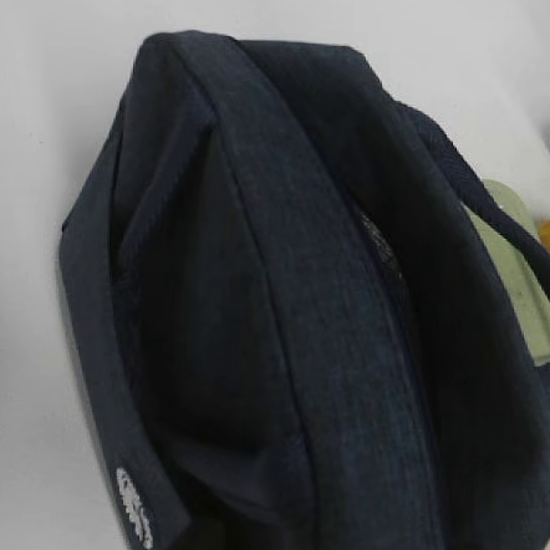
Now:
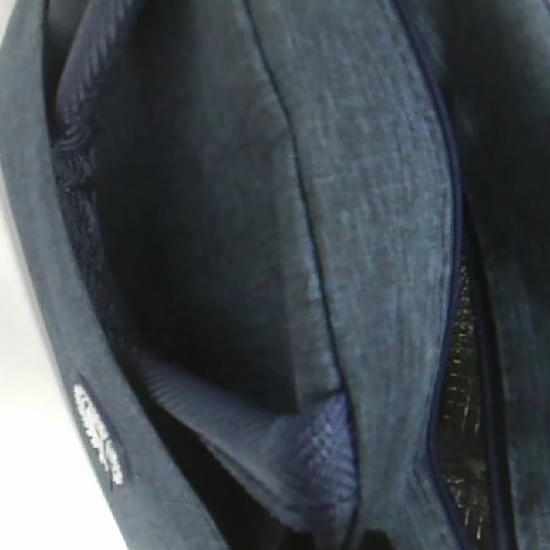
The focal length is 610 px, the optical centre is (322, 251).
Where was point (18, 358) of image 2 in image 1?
[71, 442]
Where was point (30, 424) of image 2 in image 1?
[79, 499]
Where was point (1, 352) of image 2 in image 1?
[58, 437]
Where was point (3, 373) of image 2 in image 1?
[58, 455]
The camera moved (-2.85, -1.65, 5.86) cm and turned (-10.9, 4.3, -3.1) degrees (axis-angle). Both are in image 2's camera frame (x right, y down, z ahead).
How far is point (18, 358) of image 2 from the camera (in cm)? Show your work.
In image 1: (71, 442)
Lens distortion: small
With the camera's turn undone = (71, 442) rotated by (10.9, -4.3, 3.1) degrees = (20, 310)
Disparity in y = 310 - 358 = -48 px
Pixels from centre = 310 - 251 = 59 px
Depth = (focal length * move down - pixels from centre * move ahead) / disparity = (610 * (-1.65) - 59 * 5.86) / (-48) = (-1006.5 - 345.74) / (-48) = -1352.24 / (-48) = 28.2 cm
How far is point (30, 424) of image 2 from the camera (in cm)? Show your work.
In image 1: (79, 499)
Lens distortion: small
With the camera's turn undone = (79, 499) rotated by (10.9, -4.3, 3.1) degrees = (29, 364)
Disparity in y = 364 - 424 = -60 px
Pixels from centre = 364 - 251 = 113 px
Depth = (focal length * move down - pixels from centre * move ahead) / disparity = (610 * (-1.65) - 113 * 5.86) / (-60) = (-1006.5 - 662.18) / (-60) = -1668.68 / (-60) = 27.8 cm
